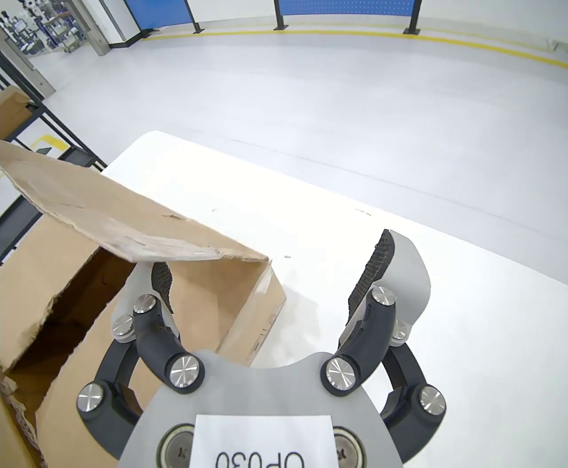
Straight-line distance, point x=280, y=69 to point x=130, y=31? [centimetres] About 321.4 cm.
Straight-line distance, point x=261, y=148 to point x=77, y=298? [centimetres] About 129.2 cm.
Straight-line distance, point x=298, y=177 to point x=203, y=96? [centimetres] About 134.6 cm.
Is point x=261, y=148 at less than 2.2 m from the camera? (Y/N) Y.
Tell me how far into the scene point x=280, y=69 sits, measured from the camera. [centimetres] About 185.6 cm.
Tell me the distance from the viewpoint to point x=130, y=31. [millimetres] About 3188 mm.
